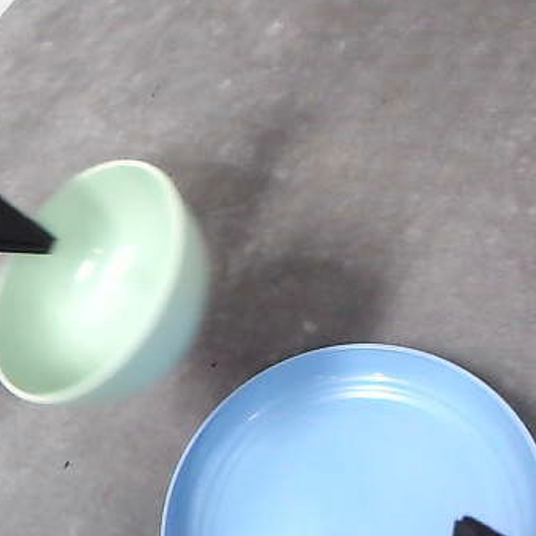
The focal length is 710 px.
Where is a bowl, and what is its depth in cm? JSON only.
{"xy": [93, 283], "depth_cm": 43.2}
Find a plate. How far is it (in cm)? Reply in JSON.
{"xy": [358, 533], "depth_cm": 37.3}
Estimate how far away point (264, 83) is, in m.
0.602
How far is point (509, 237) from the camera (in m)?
0.427
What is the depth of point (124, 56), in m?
0.719
